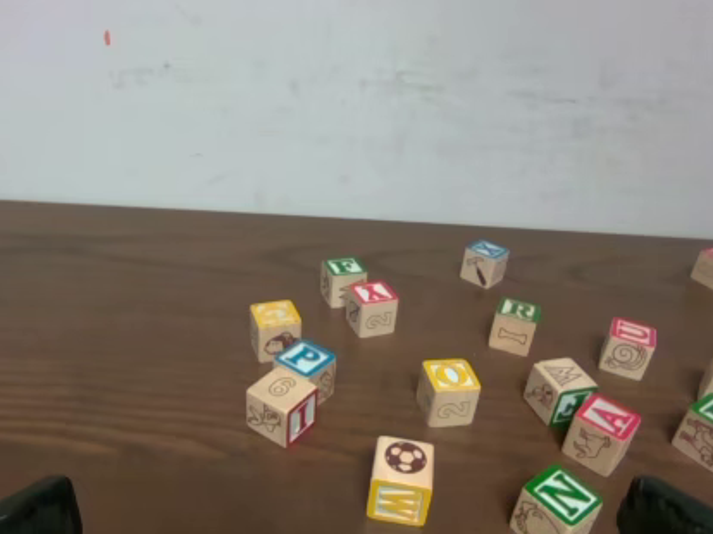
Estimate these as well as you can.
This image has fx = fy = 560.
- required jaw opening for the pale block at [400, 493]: 1 in
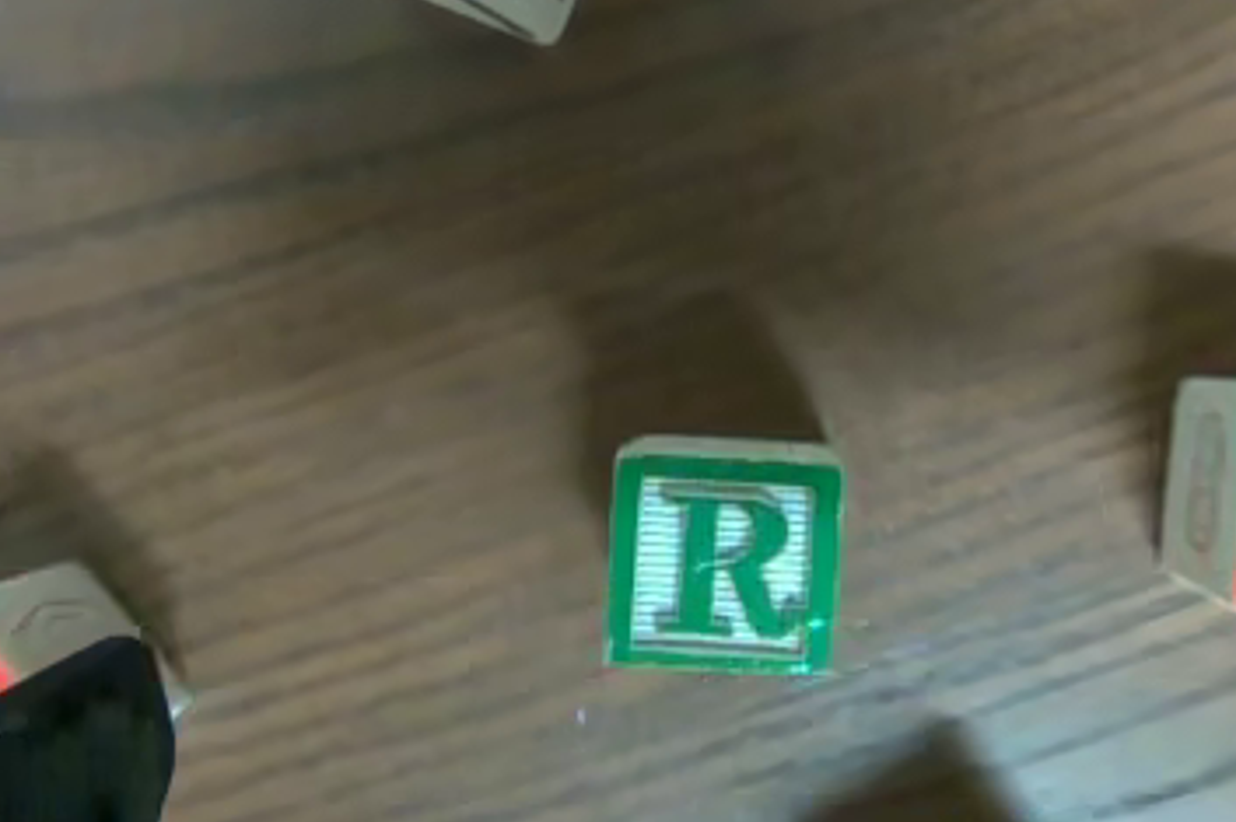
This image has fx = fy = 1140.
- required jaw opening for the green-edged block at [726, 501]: 1 in
